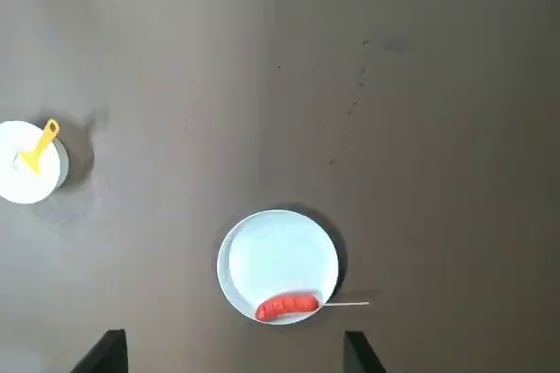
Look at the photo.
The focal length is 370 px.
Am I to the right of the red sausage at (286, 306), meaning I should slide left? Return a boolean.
False

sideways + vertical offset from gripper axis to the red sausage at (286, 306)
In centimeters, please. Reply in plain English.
In the tool frame, pointing the fingers straight at the red sausage at (286, 306) calls for a shift of 5.0 cm right and 14.3 cm down.

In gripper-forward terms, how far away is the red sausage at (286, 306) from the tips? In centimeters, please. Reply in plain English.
For the fingertips to be even with the red sausage at (286, 306), the arm must advance 38.6 cm.

